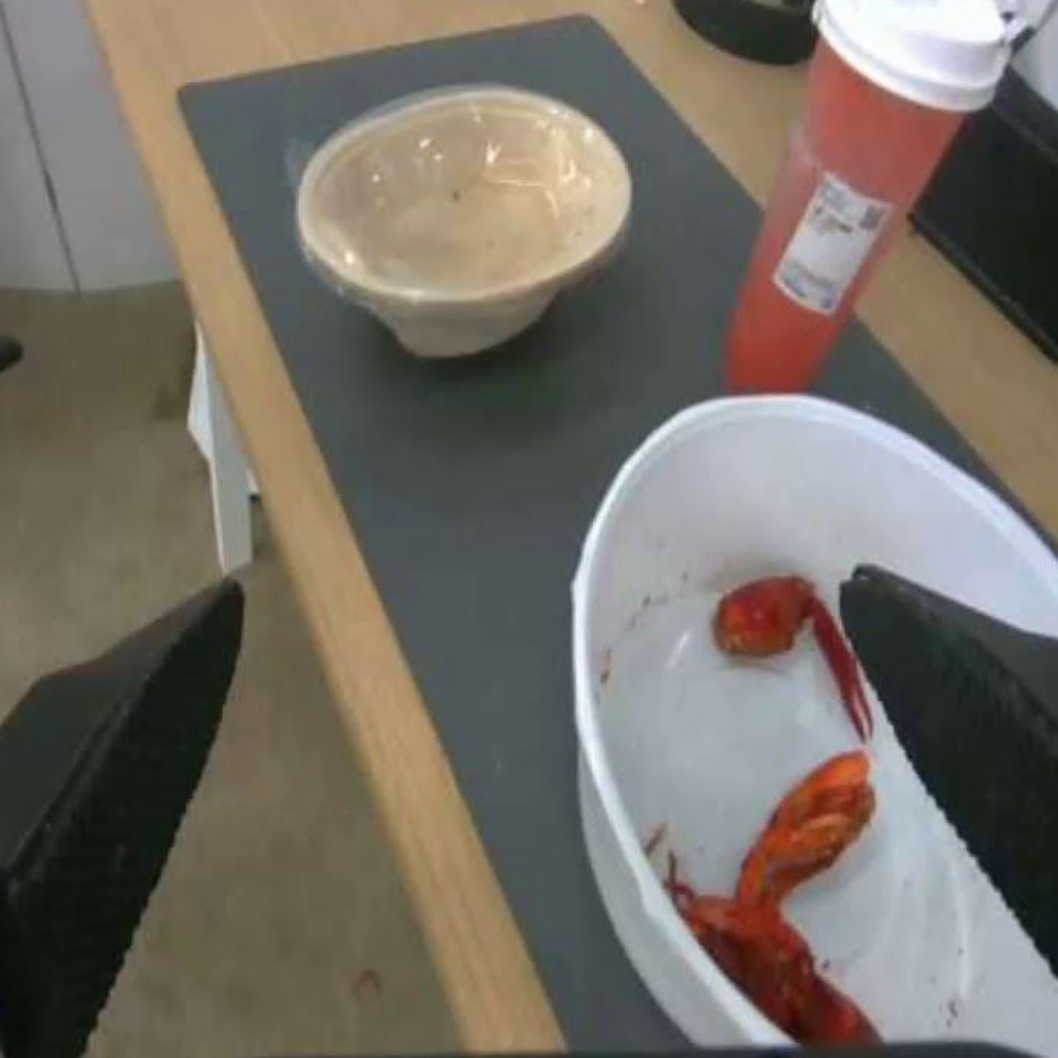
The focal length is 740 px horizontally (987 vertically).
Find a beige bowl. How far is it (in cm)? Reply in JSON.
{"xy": [456, 208], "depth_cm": 49.9}
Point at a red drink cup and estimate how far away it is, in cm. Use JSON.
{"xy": [913, 51], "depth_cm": 33.6}
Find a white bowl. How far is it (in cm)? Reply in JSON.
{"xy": [746, 490], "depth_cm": 36.9}
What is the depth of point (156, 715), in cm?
9.4
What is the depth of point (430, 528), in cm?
40.5
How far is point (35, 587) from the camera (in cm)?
123.7
